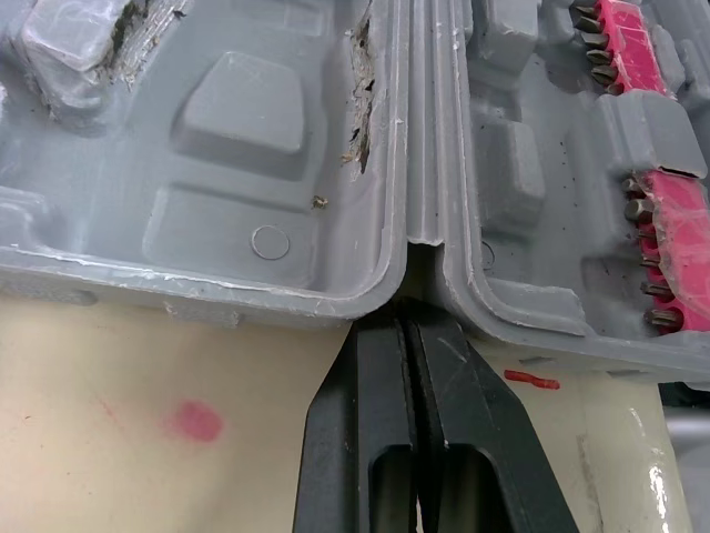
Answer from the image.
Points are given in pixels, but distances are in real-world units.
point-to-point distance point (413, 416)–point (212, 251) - 58 mm
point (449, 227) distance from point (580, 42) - 111 mm
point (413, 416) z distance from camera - 61 mm
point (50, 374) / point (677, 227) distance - 145 mm
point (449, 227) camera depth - 81 mm
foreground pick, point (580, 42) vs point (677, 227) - point (677, 227)
